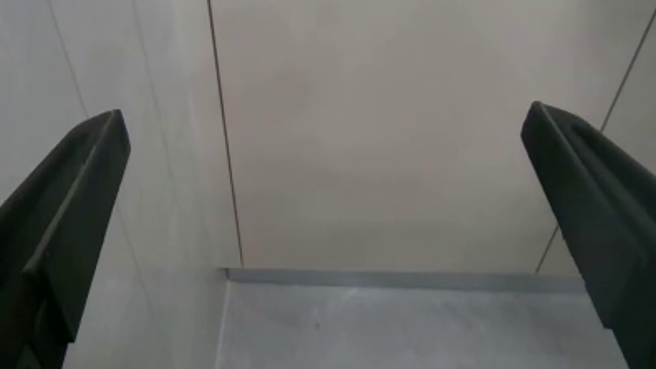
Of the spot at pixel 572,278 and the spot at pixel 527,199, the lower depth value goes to the spot at pixel 527,199.
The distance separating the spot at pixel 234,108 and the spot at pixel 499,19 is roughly 10.4 inches.
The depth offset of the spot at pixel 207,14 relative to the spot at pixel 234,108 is -3.0 inches.
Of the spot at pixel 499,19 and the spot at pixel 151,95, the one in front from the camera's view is the spot at pixel 151,95.
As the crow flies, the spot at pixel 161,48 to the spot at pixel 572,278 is 27.4 inches.
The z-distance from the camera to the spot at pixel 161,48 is 16.1 inches.
